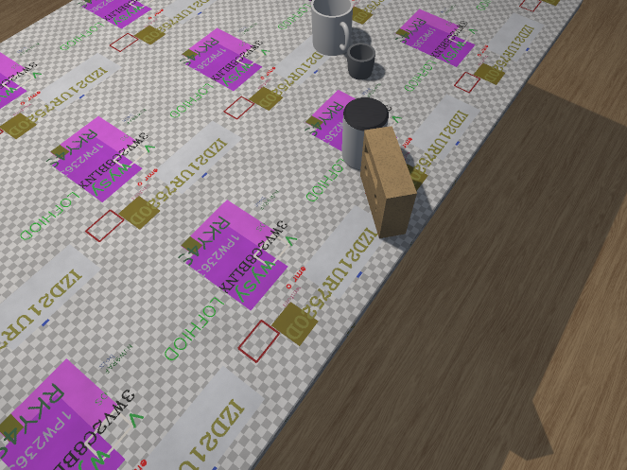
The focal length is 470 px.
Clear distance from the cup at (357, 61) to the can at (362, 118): 155 mm
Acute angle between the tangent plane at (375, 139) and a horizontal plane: 0 degrees
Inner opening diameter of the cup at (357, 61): 46 mm
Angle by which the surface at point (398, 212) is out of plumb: 0 degrees
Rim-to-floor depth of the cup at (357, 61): 45 mm
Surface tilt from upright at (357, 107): 90 degrees
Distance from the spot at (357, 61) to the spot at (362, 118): 218 mm
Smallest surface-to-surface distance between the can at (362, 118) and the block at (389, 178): 7 mm
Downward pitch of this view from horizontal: 60 degrees
